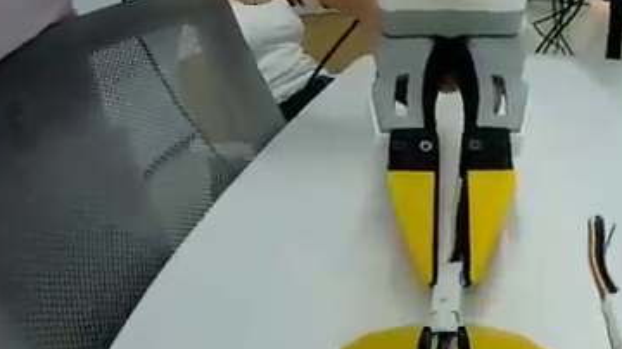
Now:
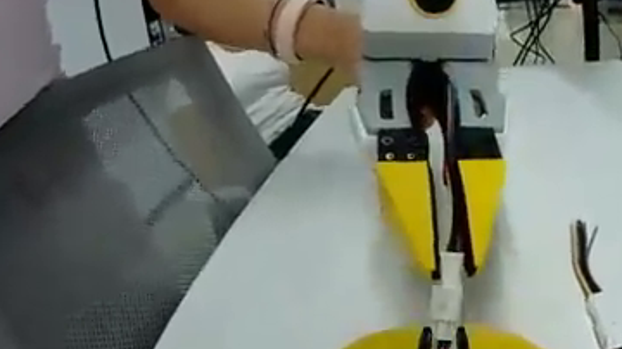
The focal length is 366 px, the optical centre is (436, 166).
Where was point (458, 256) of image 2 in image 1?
moved
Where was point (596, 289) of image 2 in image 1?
[613, 289]
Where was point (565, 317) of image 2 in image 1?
[578, 314]
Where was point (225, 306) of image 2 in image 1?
[216, 268]
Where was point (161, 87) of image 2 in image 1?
[173, 33]
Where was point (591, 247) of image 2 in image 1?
[608, 245]
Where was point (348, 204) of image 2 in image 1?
[356, 173]
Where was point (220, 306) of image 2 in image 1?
[210, 268]
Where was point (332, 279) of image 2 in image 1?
[333, 250]
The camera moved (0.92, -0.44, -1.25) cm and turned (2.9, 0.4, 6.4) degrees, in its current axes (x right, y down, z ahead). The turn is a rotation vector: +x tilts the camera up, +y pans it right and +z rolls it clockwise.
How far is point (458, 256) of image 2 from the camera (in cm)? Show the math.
Same point in image 1: it moved, so can't triangulate
Depth: about 13.6 cm
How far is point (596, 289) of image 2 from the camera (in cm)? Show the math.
Same point in image 1: (613, 289)
Lens distortion: too large to triangulate
Depth: about 16.2 cm
